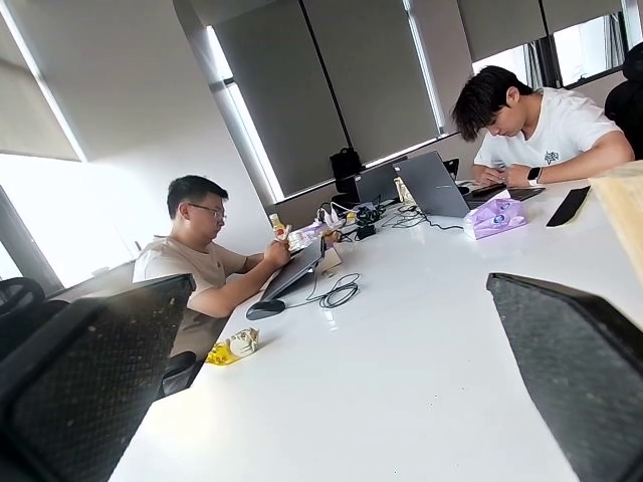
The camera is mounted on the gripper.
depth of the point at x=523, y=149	111.7 centimeters
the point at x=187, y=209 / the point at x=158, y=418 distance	73.6 centimeters
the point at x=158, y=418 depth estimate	49.4 centimeters
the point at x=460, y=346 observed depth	40.5 centimeters
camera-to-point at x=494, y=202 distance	73.2 centimeters
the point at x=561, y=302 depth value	6.2 centimeters
